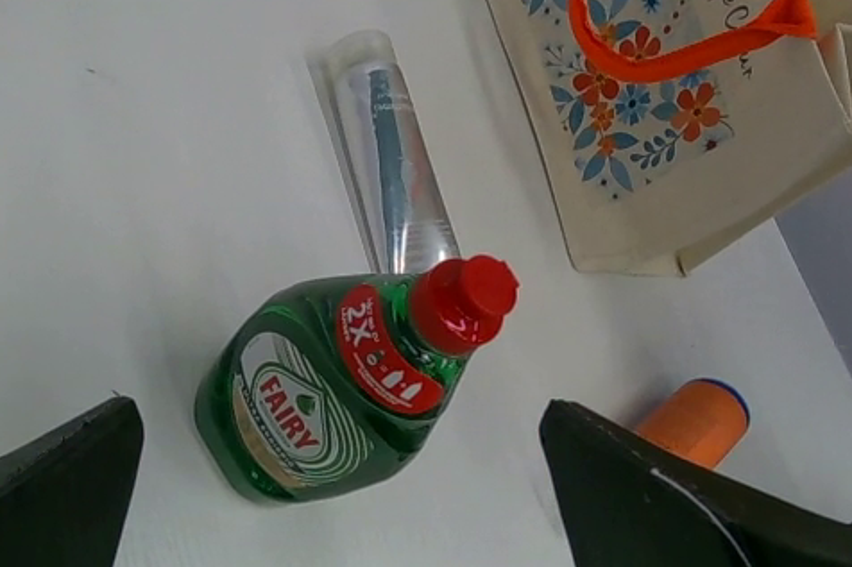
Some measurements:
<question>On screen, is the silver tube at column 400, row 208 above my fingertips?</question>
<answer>Yes.</answer>
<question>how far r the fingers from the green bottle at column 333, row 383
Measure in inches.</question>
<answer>approx 4.3 inches</answer>
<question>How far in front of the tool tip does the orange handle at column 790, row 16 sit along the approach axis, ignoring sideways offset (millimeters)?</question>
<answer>312 millimeters in the pointing direction.</answer>
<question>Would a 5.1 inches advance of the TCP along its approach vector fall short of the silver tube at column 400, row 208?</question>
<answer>yes</answer>
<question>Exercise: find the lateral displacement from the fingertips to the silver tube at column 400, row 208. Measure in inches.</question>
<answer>It's 1.2 inches to the right.</answer>
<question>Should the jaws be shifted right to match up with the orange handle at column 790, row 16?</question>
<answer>yes</answer>
